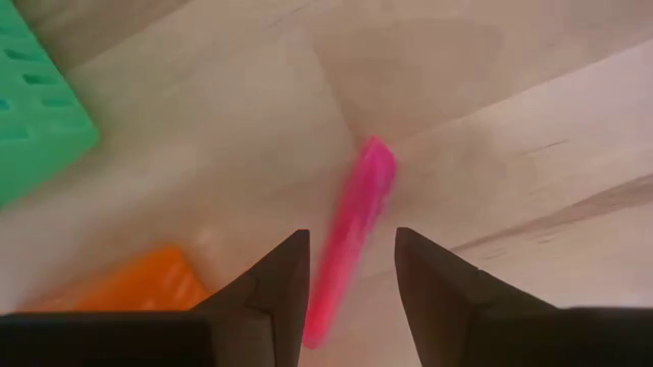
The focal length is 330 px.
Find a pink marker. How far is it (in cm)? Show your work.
Location: (370, 181)
Edges: (328, 237), (360, 250)
Size in the image = sqrt((360 - 328)**2 + (250 - 237)**2) = 35 px
Physical size ~ 1.3 cm
Distance from the camera = focal length * physical size / size in the image = 330 * 1.3 / 35 = 12.3 cm
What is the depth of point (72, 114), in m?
0.101
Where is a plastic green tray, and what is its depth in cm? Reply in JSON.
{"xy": [48, 132], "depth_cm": 8.8}
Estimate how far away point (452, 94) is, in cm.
10.7
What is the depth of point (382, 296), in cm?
13.3
